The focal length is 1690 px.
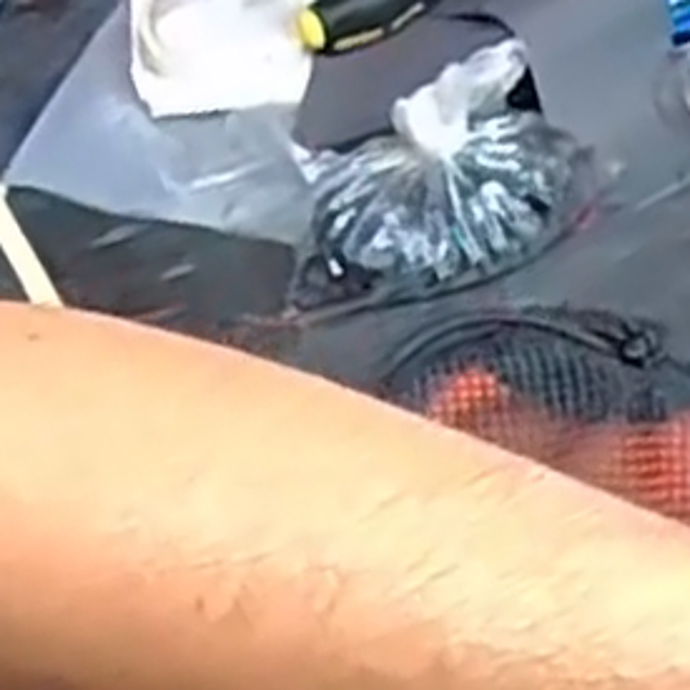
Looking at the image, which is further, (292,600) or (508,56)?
(508,56)

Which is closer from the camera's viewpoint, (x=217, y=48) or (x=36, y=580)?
(x=36, y=580)

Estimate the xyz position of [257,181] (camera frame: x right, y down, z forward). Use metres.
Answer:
(-0.044, -0.082, 0.843)

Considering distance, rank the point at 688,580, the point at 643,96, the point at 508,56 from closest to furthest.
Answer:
1. the point at 688,580
2. the point at 508,56
3. the point at 643,96

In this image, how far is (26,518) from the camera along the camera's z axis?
0.963ft

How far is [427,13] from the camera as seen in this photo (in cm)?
92.4

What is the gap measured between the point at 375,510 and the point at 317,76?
63.6 cm

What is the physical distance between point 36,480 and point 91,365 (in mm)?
26

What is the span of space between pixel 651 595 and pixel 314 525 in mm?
56

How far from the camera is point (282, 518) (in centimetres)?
28.8

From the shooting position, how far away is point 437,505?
28.5 centimetres

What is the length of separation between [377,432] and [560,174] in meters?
0.534

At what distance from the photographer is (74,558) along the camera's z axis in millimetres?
291

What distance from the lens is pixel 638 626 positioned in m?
0.262

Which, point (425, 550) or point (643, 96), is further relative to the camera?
point (643, 96)

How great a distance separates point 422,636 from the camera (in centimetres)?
27.3

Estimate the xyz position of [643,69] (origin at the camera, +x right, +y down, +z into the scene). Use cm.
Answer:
(15.4, -14.4, 89.3)

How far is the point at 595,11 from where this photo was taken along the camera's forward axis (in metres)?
0.920

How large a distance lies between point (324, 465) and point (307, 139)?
1.970 ft

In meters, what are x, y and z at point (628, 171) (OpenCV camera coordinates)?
(0.140, -0.086, 0.856)

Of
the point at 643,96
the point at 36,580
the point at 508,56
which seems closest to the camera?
the point at 36,580

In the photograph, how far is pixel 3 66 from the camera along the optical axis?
3.114 ft

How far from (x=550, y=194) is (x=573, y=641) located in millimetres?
556
